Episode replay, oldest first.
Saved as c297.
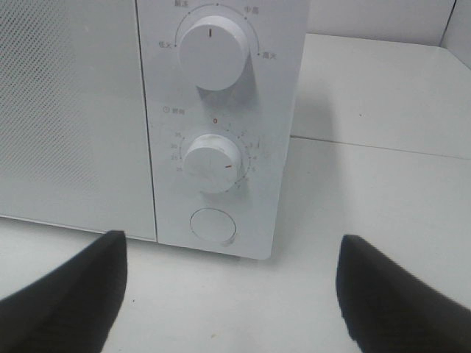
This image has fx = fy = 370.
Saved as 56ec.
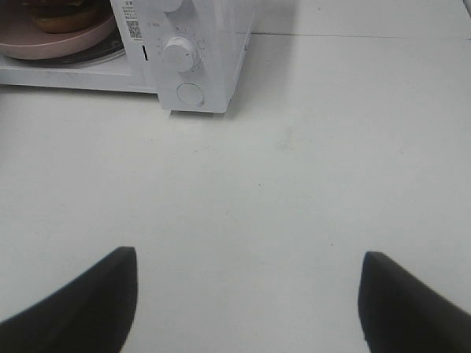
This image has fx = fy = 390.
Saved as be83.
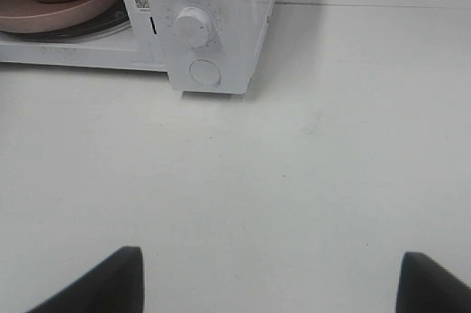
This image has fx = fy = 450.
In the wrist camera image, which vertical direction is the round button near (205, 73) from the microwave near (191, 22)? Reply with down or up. down
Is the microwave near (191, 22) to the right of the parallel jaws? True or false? False.
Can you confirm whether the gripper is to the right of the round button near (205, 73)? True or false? True.
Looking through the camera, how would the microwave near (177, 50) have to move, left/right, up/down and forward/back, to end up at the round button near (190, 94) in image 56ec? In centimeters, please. 0.4 to the right, 3.7 down and 6.1 forward
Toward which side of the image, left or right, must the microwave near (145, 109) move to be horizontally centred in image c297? right
